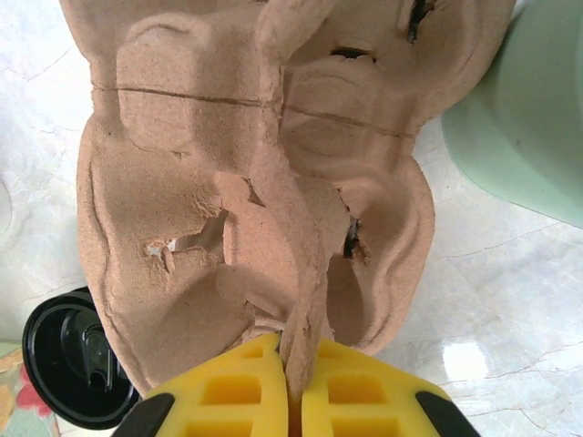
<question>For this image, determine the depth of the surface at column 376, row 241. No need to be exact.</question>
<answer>around 16 centimetres</answer>
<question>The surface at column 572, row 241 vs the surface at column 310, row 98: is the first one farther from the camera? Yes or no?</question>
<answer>yes</answer>
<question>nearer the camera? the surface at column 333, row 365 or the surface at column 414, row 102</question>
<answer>the surface at column 333, row 365</answer>
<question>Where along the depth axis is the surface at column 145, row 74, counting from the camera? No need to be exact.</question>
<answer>around 8 centimetres</answer>
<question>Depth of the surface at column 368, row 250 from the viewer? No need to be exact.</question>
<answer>around 16 centimetres</answer>
